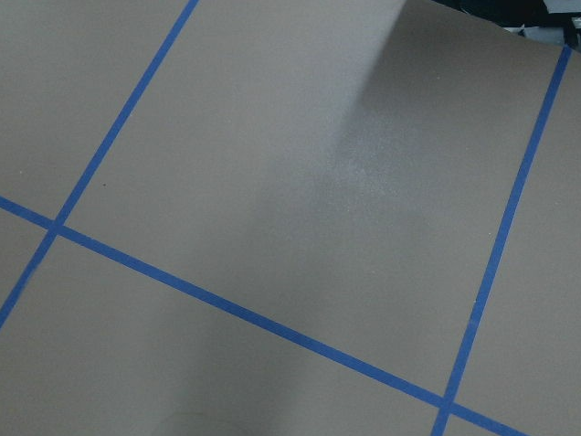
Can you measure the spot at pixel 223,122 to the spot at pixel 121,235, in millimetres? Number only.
152

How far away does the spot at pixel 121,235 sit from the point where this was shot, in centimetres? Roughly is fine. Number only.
41

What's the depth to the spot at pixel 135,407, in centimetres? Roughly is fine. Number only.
37

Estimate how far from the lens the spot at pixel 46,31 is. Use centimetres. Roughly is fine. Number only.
46

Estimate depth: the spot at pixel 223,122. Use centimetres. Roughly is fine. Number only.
44

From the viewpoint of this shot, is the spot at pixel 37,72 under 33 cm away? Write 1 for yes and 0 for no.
0

